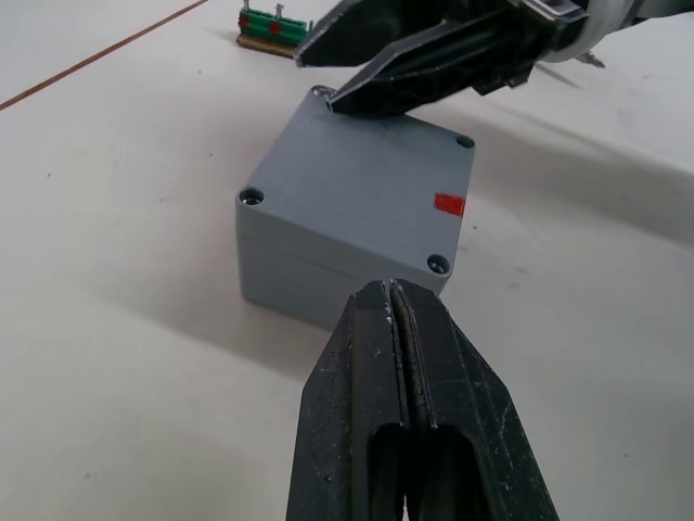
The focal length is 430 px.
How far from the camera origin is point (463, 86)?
0.548ft

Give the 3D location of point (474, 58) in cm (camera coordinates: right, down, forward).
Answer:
(4.7, -7.5, 15.7)

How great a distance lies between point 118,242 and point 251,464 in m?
0.105

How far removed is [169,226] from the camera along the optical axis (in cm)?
18.7

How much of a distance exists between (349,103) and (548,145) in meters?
0.179

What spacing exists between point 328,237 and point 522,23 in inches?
4.30

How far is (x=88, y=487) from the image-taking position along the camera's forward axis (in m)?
0.128

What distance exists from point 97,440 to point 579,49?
0.231 meters

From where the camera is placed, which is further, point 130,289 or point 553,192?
point 553,192

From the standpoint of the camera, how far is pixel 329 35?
0.569ft

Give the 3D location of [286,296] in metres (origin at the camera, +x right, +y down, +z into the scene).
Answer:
(-0.023, 0.014, 0.162)

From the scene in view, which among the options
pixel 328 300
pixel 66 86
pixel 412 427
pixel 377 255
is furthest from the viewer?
pixel 66 86

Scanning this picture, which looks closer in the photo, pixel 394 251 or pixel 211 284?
pixel 394 251

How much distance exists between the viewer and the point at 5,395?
0.138m

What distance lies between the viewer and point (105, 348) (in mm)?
151

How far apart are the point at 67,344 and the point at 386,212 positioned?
12.2 cm

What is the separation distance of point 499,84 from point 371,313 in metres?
0.142

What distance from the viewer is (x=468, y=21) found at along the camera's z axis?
0.157 m

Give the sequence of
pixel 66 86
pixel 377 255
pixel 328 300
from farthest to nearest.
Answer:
pixel 66 86 > pixel 328 300 > pixel 377 255

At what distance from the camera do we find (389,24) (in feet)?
0.593

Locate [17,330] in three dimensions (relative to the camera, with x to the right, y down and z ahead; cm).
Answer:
(-11.8, 2.5, 15.0)

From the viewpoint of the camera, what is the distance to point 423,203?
0.147 metres

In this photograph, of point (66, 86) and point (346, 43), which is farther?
point (66, 86)
